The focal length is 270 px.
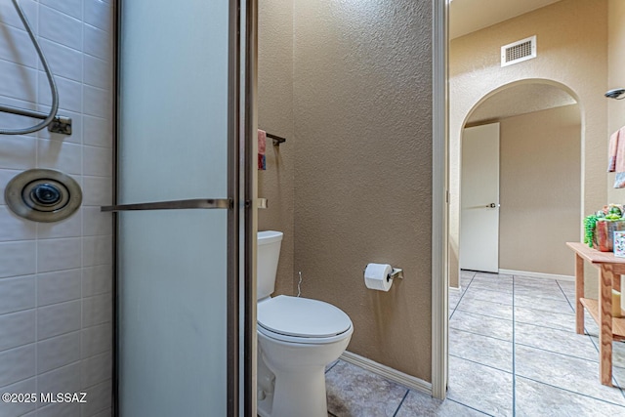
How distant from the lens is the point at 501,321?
2.13 m

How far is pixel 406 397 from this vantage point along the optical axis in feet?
4.21

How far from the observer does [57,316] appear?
38.1 inches

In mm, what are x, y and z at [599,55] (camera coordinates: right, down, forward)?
(2323, -1242, 2186)

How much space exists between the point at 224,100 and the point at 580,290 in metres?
2.65

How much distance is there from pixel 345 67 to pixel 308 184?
73cm

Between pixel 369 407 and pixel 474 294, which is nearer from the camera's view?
pixel 369 407

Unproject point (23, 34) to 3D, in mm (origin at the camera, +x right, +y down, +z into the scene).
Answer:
(-960, -578, 897)

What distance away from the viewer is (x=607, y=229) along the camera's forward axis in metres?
1.62

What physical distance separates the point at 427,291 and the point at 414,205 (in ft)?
1.38

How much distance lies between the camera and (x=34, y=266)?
36.3 inches

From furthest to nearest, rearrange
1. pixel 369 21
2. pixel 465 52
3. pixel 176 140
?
pixel 465 52
pixel 369 21
pixel 176 140

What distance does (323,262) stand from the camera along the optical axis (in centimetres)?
171

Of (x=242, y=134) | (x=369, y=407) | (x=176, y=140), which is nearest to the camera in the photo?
(x=242, y=134)

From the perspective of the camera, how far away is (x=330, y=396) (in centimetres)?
130

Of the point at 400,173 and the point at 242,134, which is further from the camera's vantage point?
the point at 400,173

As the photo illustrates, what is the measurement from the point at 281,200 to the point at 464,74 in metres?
2.39

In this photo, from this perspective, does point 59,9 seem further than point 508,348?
No

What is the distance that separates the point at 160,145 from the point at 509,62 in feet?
10.0

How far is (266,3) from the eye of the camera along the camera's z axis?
5.54 ft

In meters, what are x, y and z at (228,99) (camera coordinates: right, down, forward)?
(-0.19, -0.25, 0.61)

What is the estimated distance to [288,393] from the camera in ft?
3.62

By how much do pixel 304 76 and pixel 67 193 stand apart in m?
1.43
